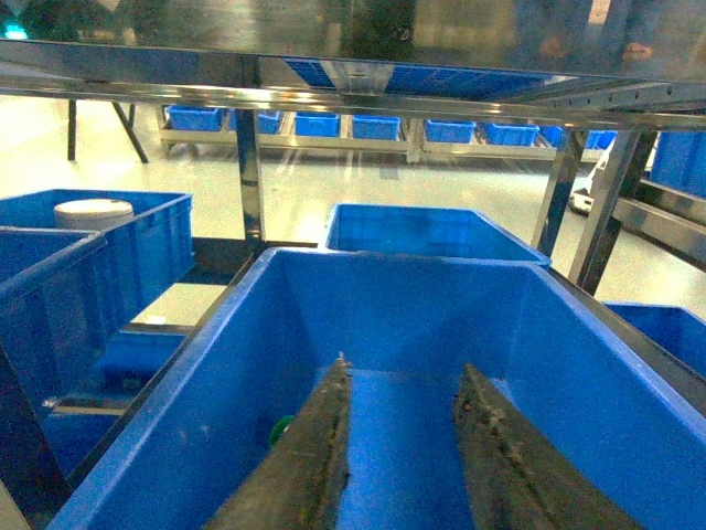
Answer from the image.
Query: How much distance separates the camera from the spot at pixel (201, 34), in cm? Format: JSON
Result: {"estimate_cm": 15.9}
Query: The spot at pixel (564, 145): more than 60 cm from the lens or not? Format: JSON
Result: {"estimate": true}
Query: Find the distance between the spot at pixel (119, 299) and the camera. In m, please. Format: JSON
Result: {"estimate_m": 0.677}
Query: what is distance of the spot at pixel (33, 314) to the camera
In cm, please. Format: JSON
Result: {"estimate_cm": 45.2}
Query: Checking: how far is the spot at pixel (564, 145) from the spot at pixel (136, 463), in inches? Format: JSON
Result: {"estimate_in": 36.8}
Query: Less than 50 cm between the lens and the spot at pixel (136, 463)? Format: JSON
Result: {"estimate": true}
